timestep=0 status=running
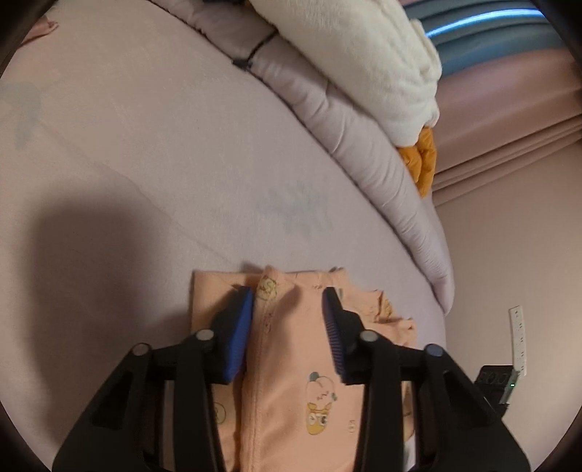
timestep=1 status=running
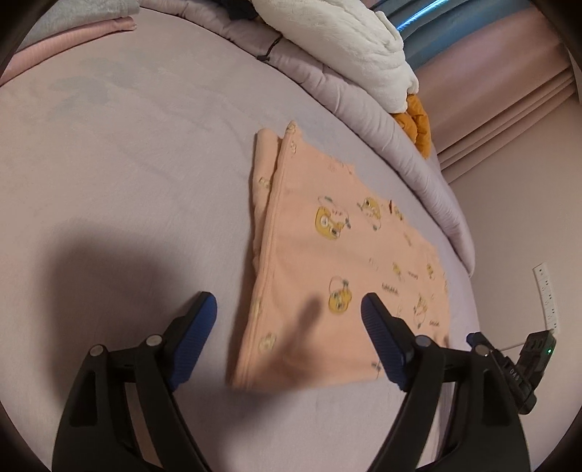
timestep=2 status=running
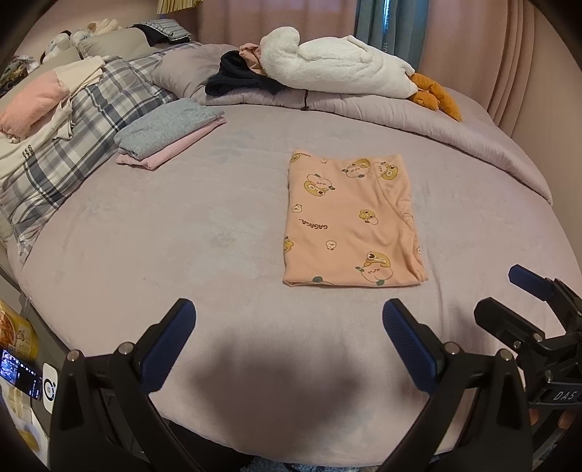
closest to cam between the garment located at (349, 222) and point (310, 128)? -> the garment located at (349, 222)
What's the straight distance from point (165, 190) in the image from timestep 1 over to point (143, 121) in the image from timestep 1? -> 66 millimetres
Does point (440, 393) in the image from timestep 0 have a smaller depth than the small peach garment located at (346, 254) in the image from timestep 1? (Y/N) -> Y
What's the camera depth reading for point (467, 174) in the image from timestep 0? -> 1067 millimetres
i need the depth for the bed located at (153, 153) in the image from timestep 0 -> 108 millimetres
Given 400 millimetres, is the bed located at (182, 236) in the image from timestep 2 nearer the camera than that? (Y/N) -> Y
